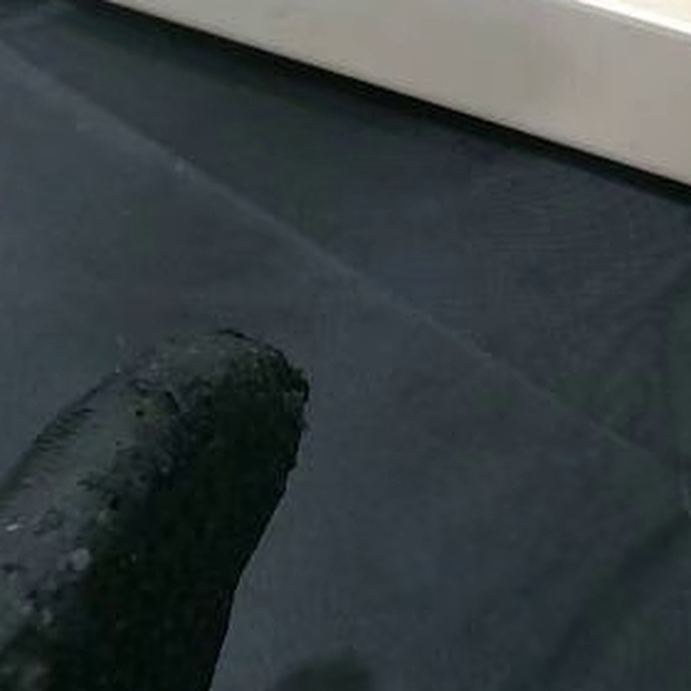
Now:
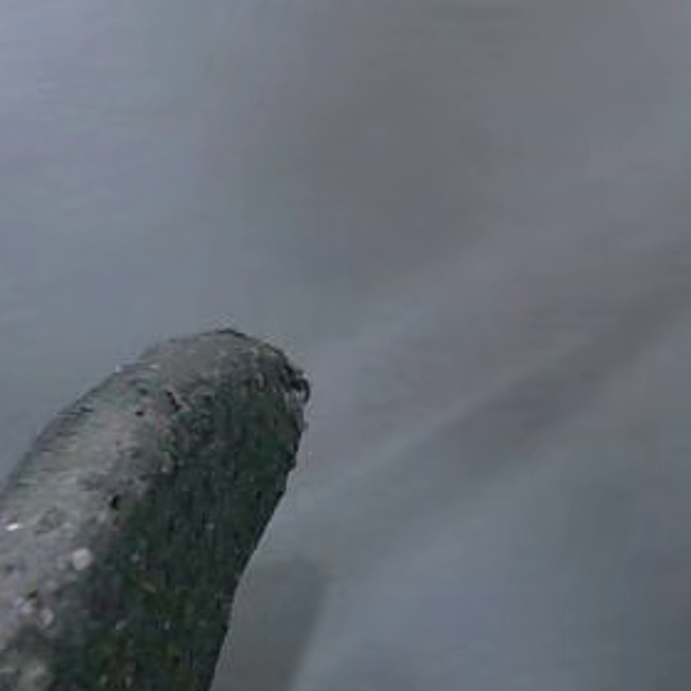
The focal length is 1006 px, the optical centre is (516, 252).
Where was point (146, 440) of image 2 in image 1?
on the gripper
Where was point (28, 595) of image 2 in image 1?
on the gripper
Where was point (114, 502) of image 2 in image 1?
on the gripper
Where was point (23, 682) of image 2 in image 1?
on the gripper
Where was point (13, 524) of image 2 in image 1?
on the gripper
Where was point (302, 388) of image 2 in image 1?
on the gripper
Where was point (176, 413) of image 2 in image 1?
on the gripper
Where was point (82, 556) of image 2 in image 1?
on the gripper
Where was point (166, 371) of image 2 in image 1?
on the gripper
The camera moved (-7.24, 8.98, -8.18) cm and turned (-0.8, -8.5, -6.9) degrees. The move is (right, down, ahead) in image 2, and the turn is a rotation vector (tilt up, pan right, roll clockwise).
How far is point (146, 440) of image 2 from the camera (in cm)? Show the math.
Same point in image 1: it moves with the camera, so can't triangulate
Depth ~ 7.5 cm
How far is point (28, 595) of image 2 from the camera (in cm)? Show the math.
Same point in image 1: it moves with the camera, so can't triangulate
Depth ~ 6.0 cm
